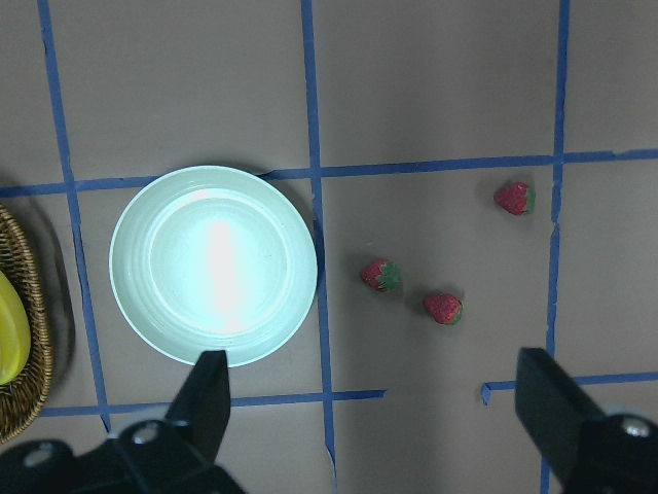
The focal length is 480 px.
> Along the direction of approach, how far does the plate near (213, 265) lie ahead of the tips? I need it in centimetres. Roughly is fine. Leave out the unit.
31
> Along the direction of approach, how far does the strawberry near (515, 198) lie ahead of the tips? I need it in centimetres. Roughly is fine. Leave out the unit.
30
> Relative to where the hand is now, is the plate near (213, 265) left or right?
left
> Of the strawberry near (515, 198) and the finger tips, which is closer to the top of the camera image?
the strawberry near (515, 198)
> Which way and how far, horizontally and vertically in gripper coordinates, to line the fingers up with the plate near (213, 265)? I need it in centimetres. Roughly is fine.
14 left, 5 down
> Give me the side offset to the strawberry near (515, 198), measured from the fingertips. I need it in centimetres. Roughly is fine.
15 right
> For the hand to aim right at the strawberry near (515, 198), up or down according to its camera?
up
